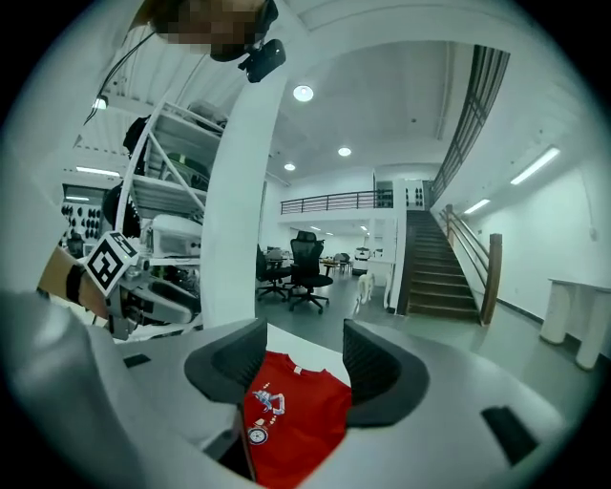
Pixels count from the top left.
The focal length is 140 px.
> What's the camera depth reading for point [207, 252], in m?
approx. 0.7 meters
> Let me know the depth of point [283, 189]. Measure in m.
approx. 7.4 meters
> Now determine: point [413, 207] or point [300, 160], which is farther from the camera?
point [300, 160]
